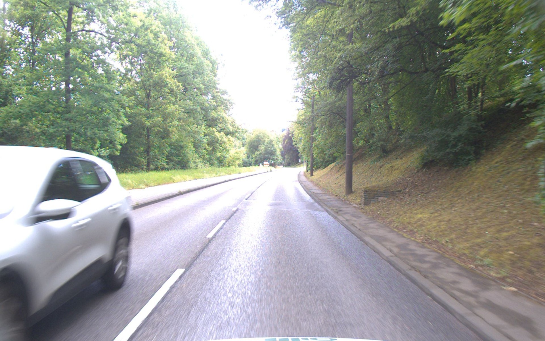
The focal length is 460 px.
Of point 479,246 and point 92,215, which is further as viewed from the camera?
point 479,246

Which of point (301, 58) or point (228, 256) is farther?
point (301, 58)

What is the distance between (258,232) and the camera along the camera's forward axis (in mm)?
10662

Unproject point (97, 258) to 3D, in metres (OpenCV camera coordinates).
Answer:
(-1.94, 0.93, 4.95)

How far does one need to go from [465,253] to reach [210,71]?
2296 inches

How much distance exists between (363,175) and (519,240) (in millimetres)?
18009

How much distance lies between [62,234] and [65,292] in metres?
0.54

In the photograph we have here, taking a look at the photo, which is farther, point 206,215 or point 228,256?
point 206,215

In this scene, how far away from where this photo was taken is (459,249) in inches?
307

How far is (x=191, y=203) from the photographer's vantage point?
1822 centimetres

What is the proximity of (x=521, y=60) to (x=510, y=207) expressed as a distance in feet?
12.6

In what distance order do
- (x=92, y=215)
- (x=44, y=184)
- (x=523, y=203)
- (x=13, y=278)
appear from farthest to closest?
(x=523, y=203), (x=44, y=184), (x=92, y=215), (x=13, y=278)

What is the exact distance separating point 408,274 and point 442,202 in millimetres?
5864

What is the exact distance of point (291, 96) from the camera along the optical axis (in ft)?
229

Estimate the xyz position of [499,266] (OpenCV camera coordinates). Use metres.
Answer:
(3.14, 1.33, 6.47)

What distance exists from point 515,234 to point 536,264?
59.2 inches

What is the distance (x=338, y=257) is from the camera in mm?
7866

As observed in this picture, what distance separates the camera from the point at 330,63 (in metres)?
14.3

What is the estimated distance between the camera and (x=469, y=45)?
28.0 feet

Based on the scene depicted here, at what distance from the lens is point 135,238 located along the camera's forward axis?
20.3ft

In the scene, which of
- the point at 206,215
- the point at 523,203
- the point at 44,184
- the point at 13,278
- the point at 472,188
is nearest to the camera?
the point at 13,278

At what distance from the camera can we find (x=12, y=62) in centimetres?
3457

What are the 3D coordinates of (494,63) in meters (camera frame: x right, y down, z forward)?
(4.27, -1.94, 8.97)
